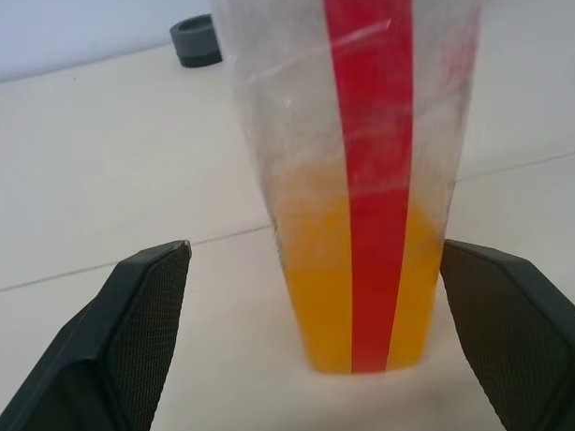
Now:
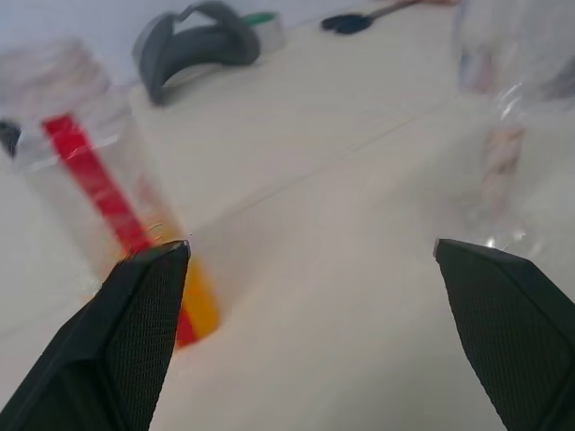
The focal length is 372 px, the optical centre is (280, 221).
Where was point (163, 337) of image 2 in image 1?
on the gripper
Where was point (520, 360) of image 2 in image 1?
on the gripper
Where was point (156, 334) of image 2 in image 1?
on the gripper
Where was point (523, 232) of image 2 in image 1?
out of view
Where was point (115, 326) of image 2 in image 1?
on the gripper
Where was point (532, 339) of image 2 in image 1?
on the gripper
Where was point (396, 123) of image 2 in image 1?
out of view
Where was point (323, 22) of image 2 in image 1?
out of view
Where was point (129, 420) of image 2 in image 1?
on the gripper
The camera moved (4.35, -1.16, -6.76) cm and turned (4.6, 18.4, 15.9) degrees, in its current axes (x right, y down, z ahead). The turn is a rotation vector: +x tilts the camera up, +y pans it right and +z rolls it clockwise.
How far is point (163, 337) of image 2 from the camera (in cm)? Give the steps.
In image 1: it moves with the camera, so can't triangulate
Depth ≈ 8.0 cm
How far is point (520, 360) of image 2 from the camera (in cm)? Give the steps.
In image 1: it moves with the camera, so can't triangulate
Depth ≈ 6.8 cm
